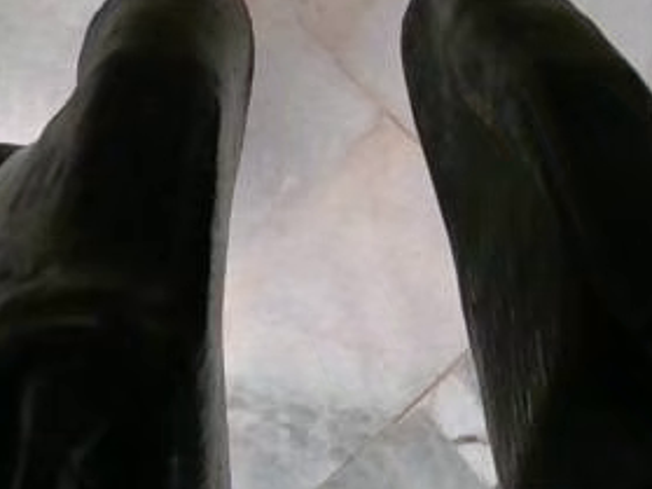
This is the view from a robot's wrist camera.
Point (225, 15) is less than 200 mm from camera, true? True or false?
True
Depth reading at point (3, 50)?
Roughly 589 mm
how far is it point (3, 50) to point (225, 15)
Roughly 545 mm
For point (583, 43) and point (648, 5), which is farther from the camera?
Point (648, 5)
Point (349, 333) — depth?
Roughly 681 mm
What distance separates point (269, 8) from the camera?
Roughly 602 mm
